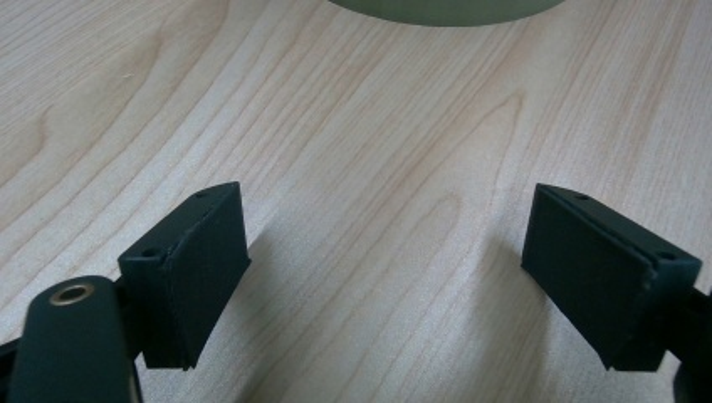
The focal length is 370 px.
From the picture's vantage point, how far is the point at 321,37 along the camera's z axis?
0.462 feet

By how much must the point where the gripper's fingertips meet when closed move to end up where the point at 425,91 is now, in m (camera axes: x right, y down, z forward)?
(0.015, -0.047, 0.015)

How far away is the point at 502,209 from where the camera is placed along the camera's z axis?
109mm

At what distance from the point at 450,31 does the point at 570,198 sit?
0.306 feet

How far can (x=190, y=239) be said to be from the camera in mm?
66

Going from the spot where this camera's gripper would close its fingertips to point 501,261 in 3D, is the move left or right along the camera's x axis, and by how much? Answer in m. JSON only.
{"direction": "right", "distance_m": 0.031}

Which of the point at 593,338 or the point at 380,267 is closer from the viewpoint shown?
the point at 593,338

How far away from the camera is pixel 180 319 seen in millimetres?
63

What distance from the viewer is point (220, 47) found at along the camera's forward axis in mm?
139

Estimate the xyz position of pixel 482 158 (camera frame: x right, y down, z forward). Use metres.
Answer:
(0.041, -0.014, 0.117)

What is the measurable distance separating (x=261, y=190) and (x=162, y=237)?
4.8 centimetres

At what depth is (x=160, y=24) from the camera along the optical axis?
0.476 feet

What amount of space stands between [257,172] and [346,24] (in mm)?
73

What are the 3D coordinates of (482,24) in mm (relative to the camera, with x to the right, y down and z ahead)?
(50, -70, 144)

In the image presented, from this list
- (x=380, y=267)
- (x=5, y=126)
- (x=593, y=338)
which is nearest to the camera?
(x=593, y=338)

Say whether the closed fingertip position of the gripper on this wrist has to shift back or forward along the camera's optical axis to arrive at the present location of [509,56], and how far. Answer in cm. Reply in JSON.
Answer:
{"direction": "forward", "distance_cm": 2.3}

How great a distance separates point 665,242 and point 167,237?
87 mm

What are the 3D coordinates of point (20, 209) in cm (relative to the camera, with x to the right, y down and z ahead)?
(-10.1, 0.2, 10.9)

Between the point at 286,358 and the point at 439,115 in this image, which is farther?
the point at 439,115

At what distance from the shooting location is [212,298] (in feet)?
0.24

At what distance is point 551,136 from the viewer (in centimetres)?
12.1

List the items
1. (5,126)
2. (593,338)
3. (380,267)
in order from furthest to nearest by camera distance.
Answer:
(5,126)
(380,267)
(593,338)

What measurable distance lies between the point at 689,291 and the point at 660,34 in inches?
5.22

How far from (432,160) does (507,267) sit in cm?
3.9

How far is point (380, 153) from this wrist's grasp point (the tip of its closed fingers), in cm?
2.3

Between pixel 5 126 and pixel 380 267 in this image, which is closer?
pixel 380 267

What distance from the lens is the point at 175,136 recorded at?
0.12 metres
